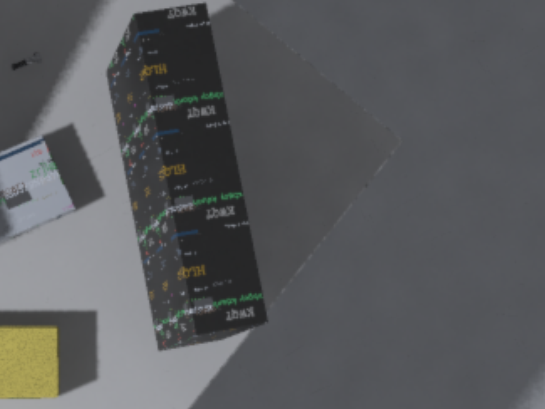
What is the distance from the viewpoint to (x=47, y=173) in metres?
1.387

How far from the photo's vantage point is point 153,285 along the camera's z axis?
54.23 inches

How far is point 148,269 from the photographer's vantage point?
138.9 cm

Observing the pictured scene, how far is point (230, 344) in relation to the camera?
142.6cm

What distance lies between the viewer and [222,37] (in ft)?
4.814

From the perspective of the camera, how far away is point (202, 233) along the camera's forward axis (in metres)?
1.235
